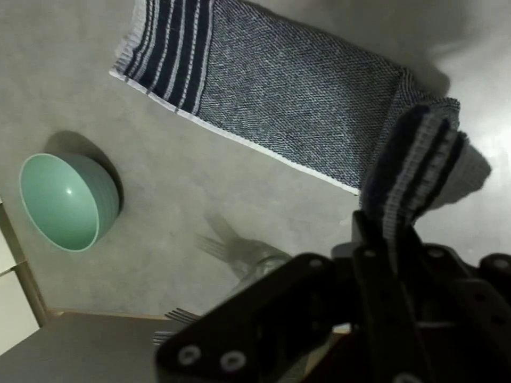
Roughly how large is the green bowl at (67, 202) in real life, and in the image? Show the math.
True size ≈ 15.9 cm
Edge pixels: (32, 155), (103, 235)
Size in pixels = √((103 − 32)² + (235 − 155)²) = 107 px
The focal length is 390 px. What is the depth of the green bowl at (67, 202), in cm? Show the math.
Depth = focal length × true size ÷ size in pixels = 390 × 15.9 ÷ 107 = 58.0 cm
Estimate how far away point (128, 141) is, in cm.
56.4
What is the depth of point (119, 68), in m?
0.490
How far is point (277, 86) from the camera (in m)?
0.442
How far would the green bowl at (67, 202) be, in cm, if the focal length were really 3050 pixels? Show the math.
Depth = focal length × true size ÷ size in pixels = 3050 × 15.9 ÷ 107 = 453.2 cm
